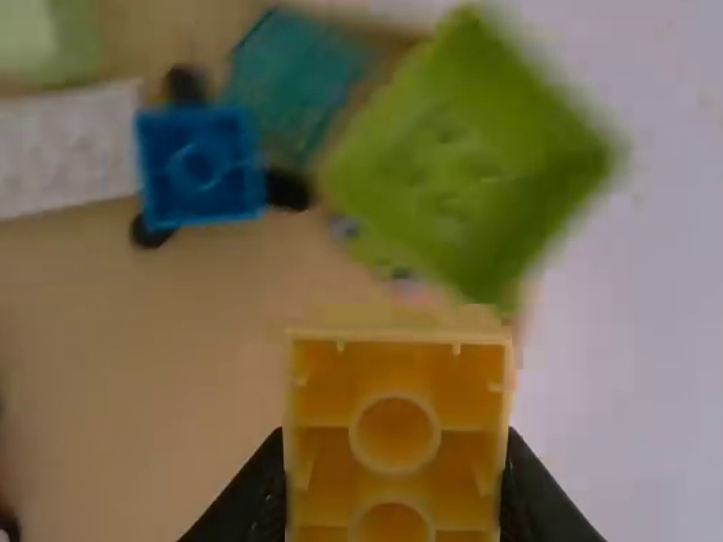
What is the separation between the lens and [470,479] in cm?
7.6

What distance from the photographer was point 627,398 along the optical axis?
0.214 m

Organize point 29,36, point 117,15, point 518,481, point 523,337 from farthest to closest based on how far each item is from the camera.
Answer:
point 523,337 → point 117,15 → point 29,36 → point 518,481

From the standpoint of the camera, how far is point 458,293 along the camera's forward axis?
15.9cm

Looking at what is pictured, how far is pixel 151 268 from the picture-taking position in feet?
0.614

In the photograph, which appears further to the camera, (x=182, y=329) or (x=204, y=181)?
(x=182, y=329)

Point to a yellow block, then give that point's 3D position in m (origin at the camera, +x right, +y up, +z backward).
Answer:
(397,411), at (0.005, -0.020, -0.075)

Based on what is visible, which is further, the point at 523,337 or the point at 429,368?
the point at 523,337

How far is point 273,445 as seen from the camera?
8.4 centimetres

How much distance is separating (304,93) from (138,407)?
0.125 metres

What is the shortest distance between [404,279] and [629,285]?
9.2 centimetres

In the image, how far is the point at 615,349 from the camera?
0.692ft

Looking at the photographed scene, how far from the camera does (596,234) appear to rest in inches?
8.03

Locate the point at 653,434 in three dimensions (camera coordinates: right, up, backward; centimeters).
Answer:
(12.2, -6.8, -21.8)

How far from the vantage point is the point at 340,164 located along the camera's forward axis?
0.153 meters

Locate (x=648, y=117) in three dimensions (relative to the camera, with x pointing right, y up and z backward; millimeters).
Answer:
(111, 59, -200)

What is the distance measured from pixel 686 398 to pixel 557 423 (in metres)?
0.057

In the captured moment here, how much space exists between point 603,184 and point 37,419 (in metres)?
0.203
